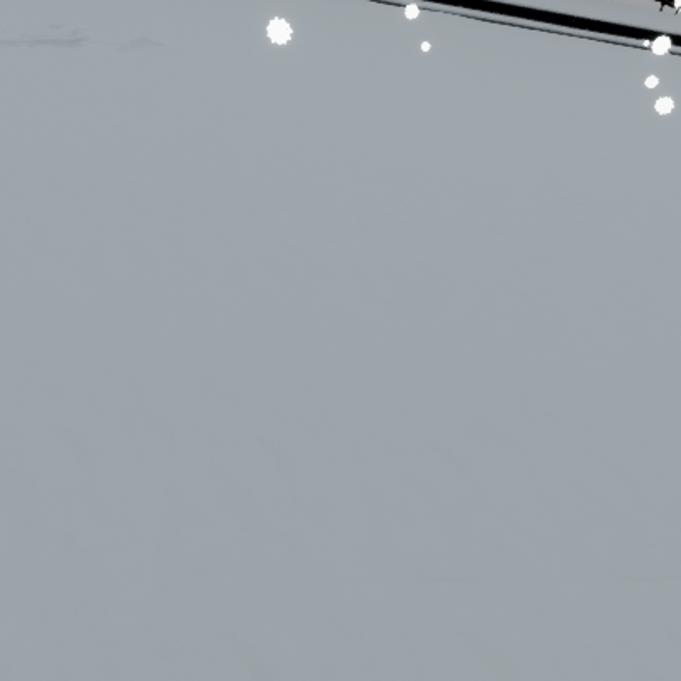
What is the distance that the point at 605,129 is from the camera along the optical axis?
16.6 feet

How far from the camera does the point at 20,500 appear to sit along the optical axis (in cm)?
173

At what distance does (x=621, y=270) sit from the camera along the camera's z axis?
10.1 feet

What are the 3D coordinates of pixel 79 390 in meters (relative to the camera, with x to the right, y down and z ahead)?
(-0.94, 0.17, 2.05)

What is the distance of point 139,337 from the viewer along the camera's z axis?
7.45ft

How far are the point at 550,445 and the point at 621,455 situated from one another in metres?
0.30

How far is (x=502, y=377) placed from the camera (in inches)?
90.8

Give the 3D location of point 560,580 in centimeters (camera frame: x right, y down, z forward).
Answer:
(70, 76, 168)

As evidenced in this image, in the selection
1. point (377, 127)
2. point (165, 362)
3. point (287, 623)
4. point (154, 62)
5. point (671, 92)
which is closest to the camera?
point (287, 623)

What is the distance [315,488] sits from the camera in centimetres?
183

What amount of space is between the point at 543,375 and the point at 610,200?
2201 mm

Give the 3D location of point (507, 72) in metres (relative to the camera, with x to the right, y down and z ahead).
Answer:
(2.05, -3.29, 6.18)

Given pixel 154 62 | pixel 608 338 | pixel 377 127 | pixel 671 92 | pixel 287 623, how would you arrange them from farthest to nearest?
pixel 671 92
pixel 154 62
pixel 377 127
pixel 608 338
pixel 287 623

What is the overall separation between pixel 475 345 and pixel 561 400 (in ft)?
1.47

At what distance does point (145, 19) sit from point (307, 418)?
559 cm

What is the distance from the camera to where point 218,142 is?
3.73 metres

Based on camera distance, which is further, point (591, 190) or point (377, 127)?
point (377, 127)

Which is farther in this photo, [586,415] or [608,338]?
[608,338]

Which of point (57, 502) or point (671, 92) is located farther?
point (671, 92)

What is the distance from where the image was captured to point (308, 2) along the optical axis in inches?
298

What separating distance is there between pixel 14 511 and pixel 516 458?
1653 mm

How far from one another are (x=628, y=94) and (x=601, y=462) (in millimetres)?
6113

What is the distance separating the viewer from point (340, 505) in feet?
5.89
